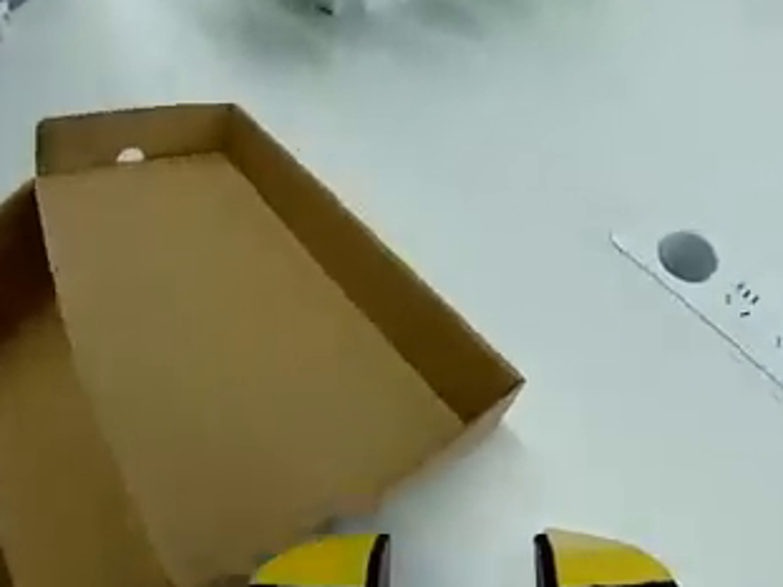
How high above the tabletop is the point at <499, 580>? 0.0 centimetres
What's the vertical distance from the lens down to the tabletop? 24.8 centimetres
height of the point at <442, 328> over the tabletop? 3.7 centimetres
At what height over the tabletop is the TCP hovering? 11.1 centimetres
